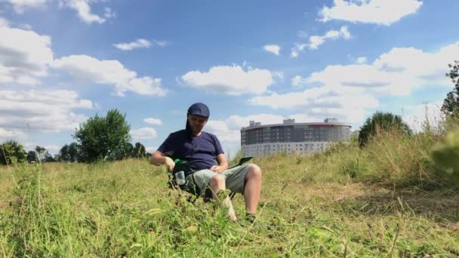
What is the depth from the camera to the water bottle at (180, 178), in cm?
308.2
